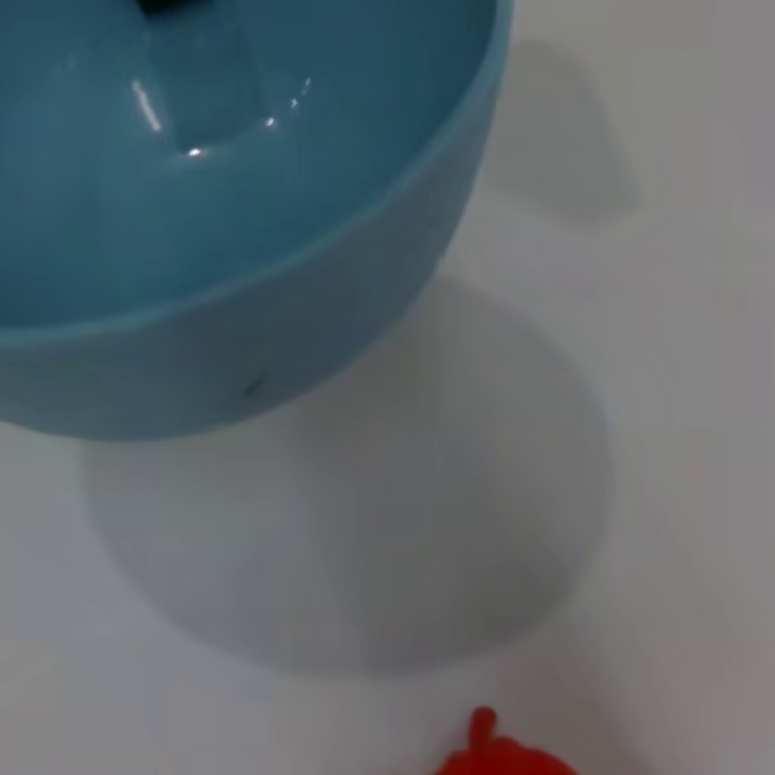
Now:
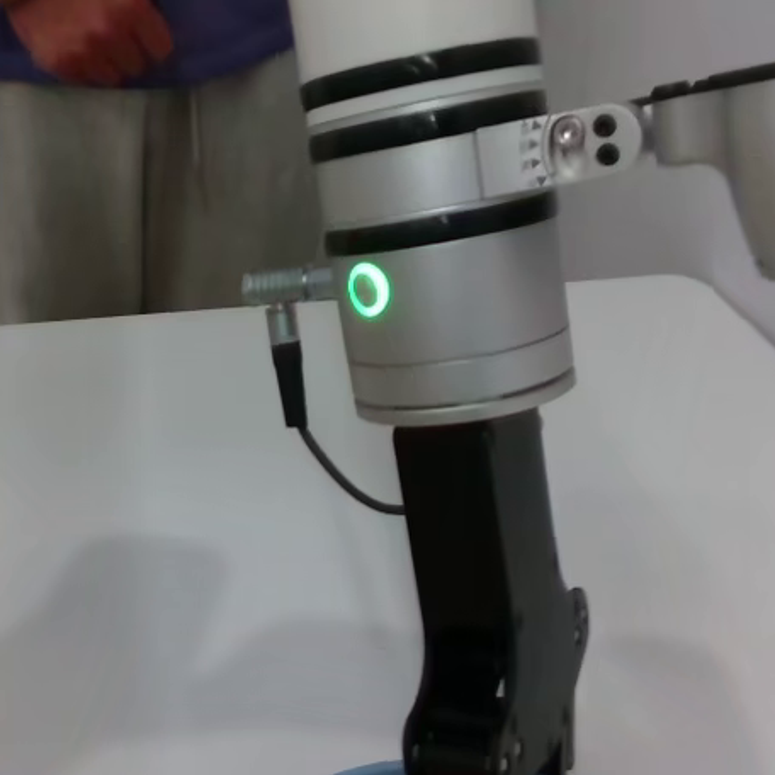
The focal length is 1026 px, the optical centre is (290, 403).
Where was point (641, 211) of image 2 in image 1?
out of view
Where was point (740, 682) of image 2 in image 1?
[634, 274]
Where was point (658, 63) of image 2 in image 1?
out of view
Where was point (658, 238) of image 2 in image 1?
out of view
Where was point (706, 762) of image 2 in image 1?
[594, 380]
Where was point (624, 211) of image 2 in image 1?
out of view
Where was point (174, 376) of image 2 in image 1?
out of view
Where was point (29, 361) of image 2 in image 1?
out of view
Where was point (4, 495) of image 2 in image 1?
out of view
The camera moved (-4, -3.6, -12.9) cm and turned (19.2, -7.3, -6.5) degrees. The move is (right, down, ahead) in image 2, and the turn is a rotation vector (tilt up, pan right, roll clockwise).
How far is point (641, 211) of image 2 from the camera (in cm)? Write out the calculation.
Match in image 1: out of view, so can't triangulate
Estimated depth ~ 80.9 cm
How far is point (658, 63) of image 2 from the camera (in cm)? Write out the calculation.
Match in image 1: out of view, so can't triangulate
Estimated depth ~ 76.1 cm
